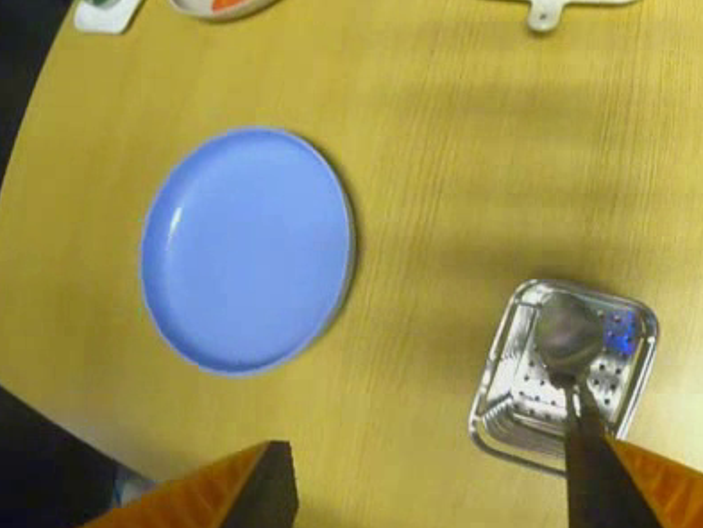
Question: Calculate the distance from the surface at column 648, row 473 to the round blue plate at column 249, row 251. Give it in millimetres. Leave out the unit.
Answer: 378

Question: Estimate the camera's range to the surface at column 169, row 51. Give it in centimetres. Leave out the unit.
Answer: 55.5

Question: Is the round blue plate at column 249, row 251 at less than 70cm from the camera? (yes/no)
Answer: Yes.

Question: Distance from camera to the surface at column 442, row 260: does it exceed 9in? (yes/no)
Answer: Yes.

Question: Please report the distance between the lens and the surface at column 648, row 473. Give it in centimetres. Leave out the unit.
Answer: 11.7

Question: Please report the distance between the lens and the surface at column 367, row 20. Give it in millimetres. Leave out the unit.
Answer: 448

